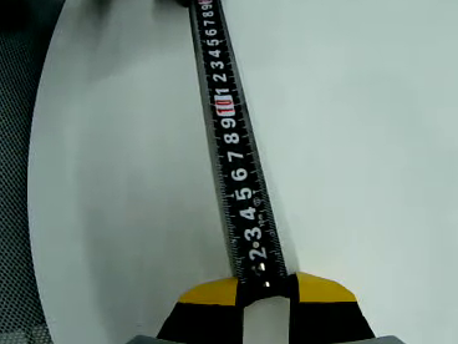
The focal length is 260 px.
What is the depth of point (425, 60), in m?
0.163
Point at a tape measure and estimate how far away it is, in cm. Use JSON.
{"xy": [253, 238], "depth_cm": 11.0}
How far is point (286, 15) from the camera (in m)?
0.174
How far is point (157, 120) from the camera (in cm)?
15.0
